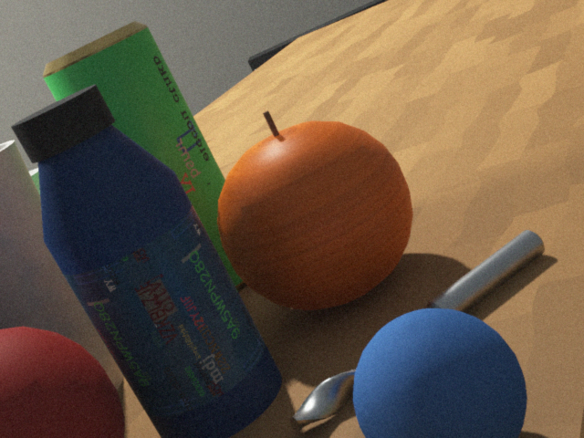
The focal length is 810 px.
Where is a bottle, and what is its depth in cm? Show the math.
Location: (147, 273)
Edges: (80, 302), (207, 234)
Size in the image = sqrt((207 - 80)**2 + (302 - 234)**2) = 144 px
Actual size ~ 4.7 cm
Depth = focal length * actual size / size in the image = 810 * 4.7 / 144 = 26.4 cm
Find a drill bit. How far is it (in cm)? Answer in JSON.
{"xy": [453, 297], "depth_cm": 27.2}
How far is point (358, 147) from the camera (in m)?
0.301
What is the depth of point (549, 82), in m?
0.477
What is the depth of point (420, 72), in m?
0.660
